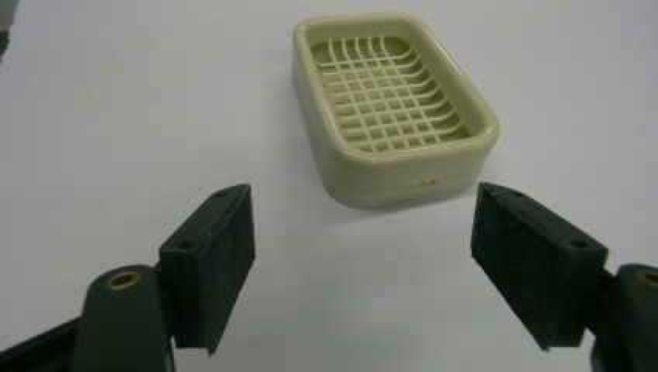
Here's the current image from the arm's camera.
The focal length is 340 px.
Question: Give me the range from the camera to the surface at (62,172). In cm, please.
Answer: about 17 centimeters

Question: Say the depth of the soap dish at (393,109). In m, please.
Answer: about 0.19 meters

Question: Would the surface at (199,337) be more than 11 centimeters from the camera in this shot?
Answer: no

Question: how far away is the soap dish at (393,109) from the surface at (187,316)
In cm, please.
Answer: about 16 centimeters

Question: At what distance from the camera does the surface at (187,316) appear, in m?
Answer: about 0.07 meters

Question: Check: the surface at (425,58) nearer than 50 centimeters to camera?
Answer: yes

